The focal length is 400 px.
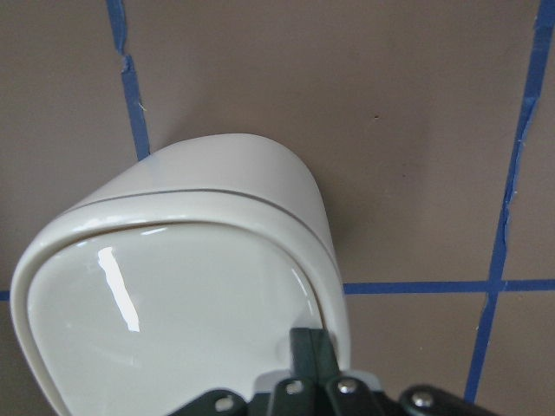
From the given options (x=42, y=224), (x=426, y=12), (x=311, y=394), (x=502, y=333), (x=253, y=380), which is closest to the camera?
(x=311, y=394)

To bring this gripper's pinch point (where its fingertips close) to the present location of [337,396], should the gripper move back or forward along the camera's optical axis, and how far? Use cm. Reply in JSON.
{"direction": "back", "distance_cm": 5.1}

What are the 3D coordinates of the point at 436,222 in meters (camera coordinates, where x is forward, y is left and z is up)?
(0.277, -0.106, -0.012)

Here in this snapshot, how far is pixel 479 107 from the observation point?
24.4 centimetres

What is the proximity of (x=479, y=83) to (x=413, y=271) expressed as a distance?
13.5 cm

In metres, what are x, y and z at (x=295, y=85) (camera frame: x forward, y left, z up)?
(0.243, -0.008, 0.073)

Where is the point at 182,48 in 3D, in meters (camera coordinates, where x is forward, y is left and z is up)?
(0.236, 0.059, 0.092)

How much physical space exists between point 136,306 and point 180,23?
163mm

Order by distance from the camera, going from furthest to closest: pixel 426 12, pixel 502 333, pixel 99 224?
pixel 502 333, pixel 426 12, pixel 99 224

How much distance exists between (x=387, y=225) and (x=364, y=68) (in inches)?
4.23

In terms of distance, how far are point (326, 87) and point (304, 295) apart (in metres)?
0.141

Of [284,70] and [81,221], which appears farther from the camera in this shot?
[284,70]

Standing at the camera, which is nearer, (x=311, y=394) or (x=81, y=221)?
(x=311, y=394)

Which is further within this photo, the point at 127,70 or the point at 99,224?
the point at 127,70

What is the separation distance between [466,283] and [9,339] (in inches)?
14.81

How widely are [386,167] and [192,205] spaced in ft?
0.519

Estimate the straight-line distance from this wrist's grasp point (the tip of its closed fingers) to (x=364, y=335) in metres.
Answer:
0.176

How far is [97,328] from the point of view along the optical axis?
0.510 ft

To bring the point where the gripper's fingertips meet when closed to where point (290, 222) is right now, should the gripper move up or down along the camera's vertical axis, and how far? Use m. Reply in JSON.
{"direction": "up", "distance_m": 0.054}

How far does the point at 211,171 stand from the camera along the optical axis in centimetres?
17.6

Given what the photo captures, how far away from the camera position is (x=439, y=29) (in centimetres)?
22.6

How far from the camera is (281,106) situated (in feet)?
0.815

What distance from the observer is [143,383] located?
6.60 inches

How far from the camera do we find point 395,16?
0.737 ft

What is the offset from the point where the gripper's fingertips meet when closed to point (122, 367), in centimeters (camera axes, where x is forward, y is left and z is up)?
(0.4, 7.6, -0.7)

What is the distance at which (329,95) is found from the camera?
24.4cm

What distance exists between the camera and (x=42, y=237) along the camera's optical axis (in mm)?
145
